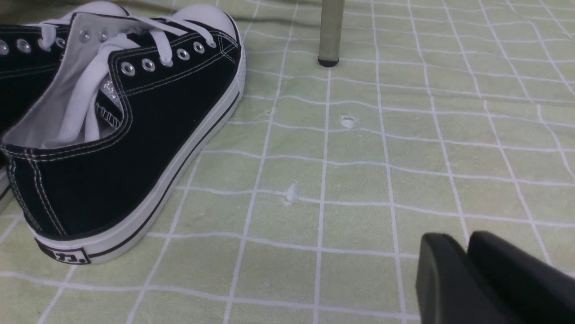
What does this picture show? It shows black lace-up sneakers with white soles and laces on a light green surface with white grid lines, with a post or leg at the top and a dark gripper at the lower right.
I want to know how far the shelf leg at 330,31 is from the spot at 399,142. 5.3 inches.
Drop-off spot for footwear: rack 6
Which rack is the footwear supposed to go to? Rack 6
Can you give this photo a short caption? Black and white sneakers resting on a pale green surface with a grid of white lines.
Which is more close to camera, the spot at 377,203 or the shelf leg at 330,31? The spot at 377,203.
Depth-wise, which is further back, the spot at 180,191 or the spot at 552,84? The spot at 552,84.
